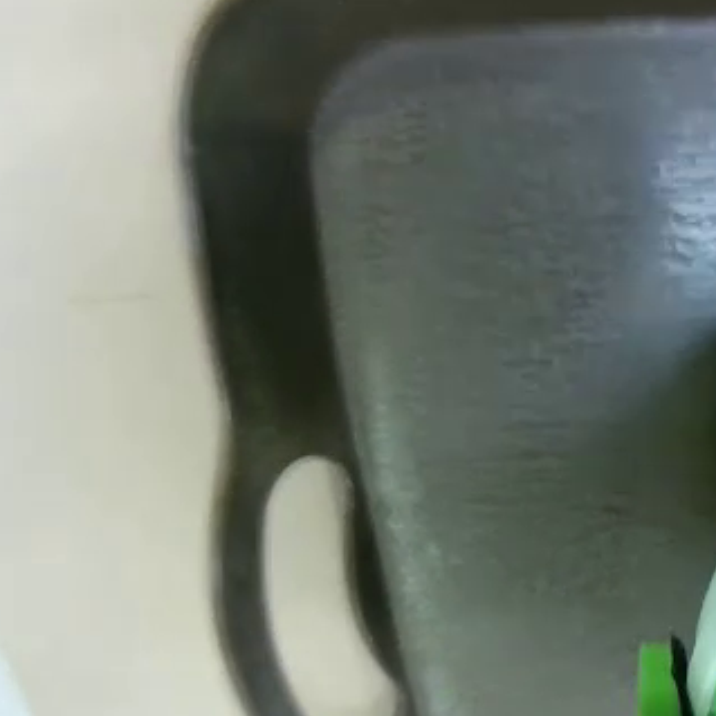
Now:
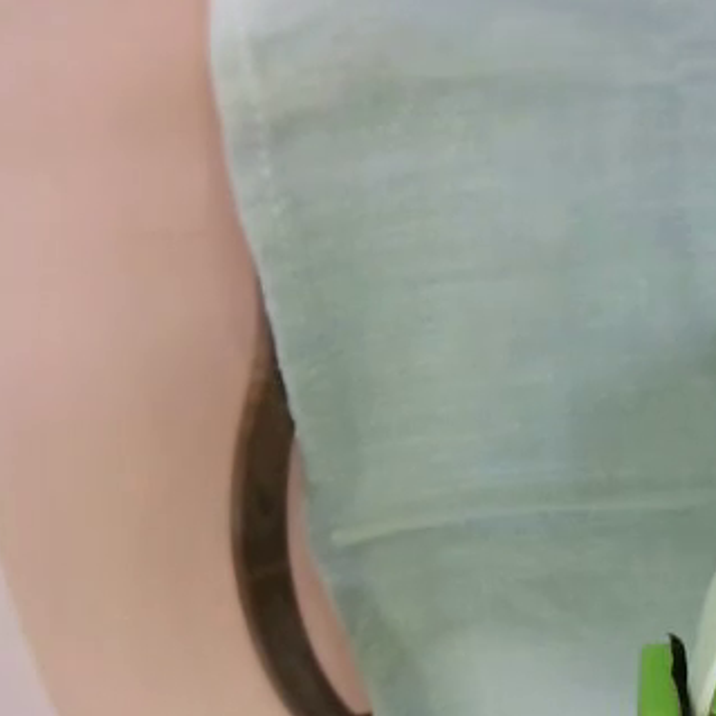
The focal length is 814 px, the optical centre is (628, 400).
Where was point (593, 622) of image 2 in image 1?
[576, 652]
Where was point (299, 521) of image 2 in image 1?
[277, 569]
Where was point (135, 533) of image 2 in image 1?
[112, 582]
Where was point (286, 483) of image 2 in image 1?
[261, 533]
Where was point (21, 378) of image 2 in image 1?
out of view
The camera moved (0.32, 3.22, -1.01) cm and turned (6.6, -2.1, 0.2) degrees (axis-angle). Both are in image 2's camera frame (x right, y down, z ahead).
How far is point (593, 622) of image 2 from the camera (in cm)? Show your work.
Match in image 1: (576, 652)
Lens distortion: too large to triangulate
Estimated depth ~ 21.5 cm
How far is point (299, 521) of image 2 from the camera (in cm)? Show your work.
Match in image 1: (277, 569)
Lens distortion: too large to triangulate
Estimated depth ~ 19.1 cm
